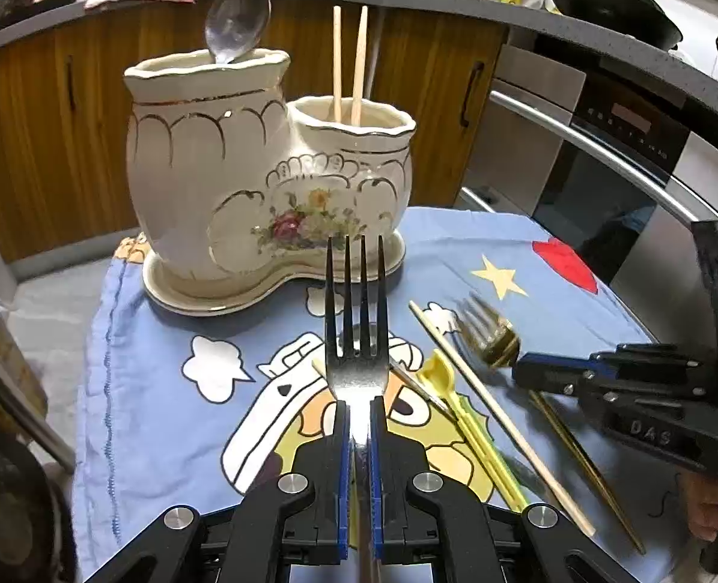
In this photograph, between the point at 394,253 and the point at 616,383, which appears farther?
the point at 394,253

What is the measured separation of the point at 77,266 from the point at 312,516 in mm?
1259

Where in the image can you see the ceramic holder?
[254,176]

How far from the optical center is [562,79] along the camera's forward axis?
0.474m

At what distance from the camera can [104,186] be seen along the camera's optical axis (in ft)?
2.732

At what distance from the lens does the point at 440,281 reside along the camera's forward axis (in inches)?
11.35

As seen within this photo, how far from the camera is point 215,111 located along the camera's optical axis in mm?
140

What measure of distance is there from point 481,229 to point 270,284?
232 millimetres

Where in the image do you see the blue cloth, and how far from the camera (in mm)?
(152, 308), 216 mm

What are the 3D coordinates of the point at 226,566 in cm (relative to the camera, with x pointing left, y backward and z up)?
(2.3, -4.8, -4.7)

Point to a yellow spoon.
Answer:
(452,404)

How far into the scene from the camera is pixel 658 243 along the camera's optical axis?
1.313ft

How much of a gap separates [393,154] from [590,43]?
47.5cm

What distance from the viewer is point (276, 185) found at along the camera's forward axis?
0.179 metres

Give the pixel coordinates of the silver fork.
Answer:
[356,356]

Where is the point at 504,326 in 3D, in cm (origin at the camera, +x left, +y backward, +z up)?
(-8.4, -20.3, -2.0)

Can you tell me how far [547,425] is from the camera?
0.651 ft

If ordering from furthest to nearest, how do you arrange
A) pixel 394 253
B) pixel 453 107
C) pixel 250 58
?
pixel 453 107
pixel 394 253
pixel 250 58

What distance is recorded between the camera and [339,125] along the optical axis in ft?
0.596

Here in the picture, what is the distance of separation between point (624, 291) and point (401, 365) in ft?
1.522

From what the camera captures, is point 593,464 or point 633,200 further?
point 633,200
